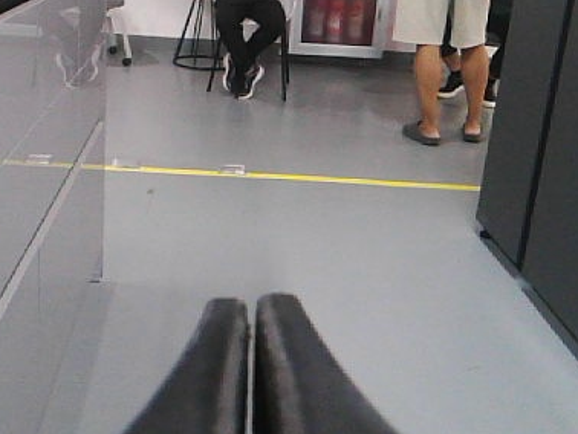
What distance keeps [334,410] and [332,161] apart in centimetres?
309.8

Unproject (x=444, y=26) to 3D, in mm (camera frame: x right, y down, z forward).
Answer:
(685, -844, 3325)

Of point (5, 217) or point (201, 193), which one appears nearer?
point (5, 217)

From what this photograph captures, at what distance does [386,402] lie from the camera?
5.420ft

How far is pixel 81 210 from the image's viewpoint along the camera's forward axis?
1566mm

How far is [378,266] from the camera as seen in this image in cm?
226.6

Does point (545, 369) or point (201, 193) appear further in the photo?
point (201, 193)

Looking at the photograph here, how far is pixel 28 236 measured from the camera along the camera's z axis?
1076 mm

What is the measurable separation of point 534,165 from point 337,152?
48.83 inches

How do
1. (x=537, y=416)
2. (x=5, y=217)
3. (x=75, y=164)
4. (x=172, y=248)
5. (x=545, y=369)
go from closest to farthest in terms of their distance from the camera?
(x=5, y=217) < (x=75, y=164) < (x=537, y=416) < (x=545, y=369) < (x=172, y=248)

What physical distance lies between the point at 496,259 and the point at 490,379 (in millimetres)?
675

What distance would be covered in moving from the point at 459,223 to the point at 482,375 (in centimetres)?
91.5

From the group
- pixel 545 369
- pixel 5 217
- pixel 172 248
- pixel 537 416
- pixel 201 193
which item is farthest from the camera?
pixel 201 193

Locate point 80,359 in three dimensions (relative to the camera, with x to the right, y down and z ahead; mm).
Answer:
(-459, 313, 1666)

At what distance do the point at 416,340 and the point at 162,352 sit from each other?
624 millimetres

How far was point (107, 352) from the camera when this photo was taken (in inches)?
67.02

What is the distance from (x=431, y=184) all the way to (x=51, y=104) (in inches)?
80.48

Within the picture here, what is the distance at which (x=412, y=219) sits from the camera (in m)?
2.631

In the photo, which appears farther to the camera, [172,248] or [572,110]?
[172,248]

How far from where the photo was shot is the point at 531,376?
180.8 cm

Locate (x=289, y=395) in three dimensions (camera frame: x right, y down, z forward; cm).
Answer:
(0.0, 2.0, 8.8)

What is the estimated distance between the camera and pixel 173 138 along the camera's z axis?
10.765 feet

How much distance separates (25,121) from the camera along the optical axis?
101.7 centimetres
